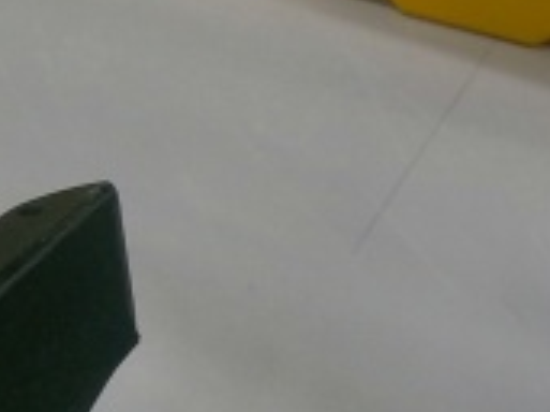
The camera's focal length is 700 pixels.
> Let me know the depth of the surface at (271, 378). Round it.
15 centimeters
> is the surface at (416, 49) further away than 10 centimeters from cam
(yes/no)
Yes
> I'd like the distance from the camera to the surface at (474, 249). Round it.
17 centimeters
> Who is nearer to the camera, the surface at (336, 368) or the surface at (194, 230)?
The surface at (336, 368)
> how far away is the surface at (416, 49) from the surface at (348, 362)
Round it.
12 centimeters
